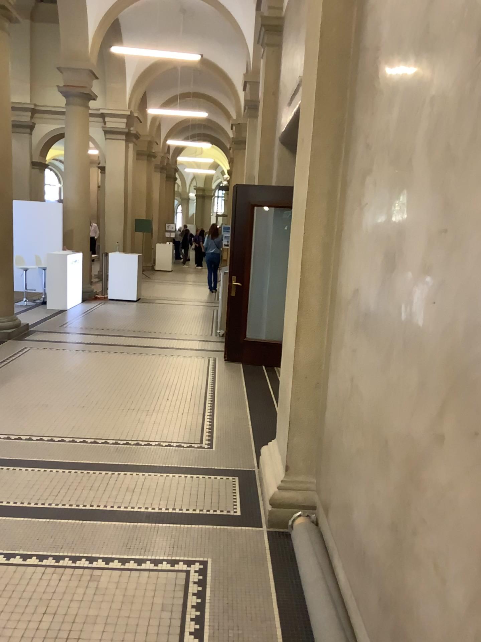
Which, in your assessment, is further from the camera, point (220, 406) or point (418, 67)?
point (220, 406)

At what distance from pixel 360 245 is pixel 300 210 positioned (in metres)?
0.71

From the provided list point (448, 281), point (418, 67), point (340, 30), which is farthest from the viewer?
point (340, 30)

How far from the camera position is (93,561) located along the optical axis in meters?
2.58

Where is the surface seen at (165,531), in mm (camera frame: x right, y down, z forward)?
(-414, 1155, 2896)

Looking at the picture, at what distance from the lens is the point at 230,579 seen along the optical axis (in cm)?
253

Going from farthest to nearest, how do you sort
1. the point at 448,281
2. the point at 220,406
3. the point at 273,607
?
the point at 220,406
the point at 273,607
the point at 448,281

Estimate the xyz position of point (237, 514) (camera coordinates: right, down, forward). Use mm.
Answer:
(-21, 1139, 3113)

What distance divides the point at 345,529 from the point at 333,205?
158 centimetres

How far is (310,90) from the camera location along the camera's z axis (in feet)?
9.25

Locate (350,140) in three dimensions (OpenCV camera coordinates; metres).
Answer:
(0.53, -0.86, 2.57)

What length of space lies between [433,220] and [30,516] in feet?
8.50

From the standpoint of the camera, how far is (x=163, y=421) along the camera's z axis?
4.43 m

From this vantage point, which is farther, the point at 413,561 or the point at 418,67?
the point at 418,67

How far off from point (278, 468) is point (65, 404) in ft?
7.55

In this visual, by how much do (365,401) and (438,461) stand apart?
706 millimetres

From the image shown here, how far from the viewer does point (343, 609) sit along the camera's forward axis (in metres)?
2.18

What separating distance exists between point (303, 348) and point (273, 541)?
3.51 ft

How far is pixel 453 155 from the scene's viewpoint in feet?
4.64

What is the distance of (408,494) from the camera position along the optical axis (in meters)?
1.61

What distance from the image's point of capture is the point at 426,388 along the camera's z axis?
154cm

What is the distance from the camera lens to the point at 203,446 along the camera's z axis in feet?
13.2
